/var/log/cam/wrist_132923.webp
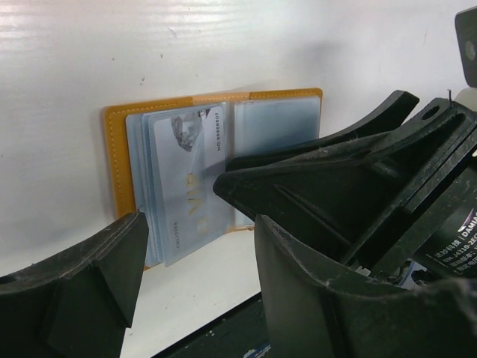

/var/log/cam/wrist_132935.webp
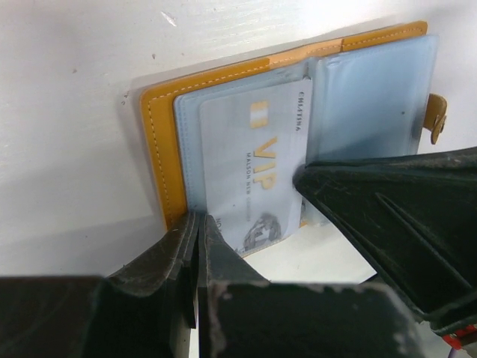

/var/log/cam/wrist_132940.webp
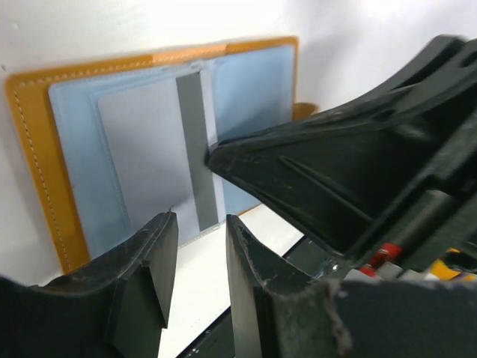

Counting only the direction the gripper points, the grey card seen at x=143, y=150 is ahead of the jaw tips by 2.4 centimeters.
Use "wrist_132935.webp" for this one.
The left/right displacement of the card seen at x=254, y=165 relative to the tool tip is 2.6 centimeters to the right.
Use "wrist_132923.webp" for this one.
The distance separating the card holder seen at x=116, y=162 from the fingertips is 6.3 centimeters.
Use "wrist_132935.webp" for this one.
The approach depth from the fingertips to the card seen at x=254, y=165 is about 2.1 centimeters.
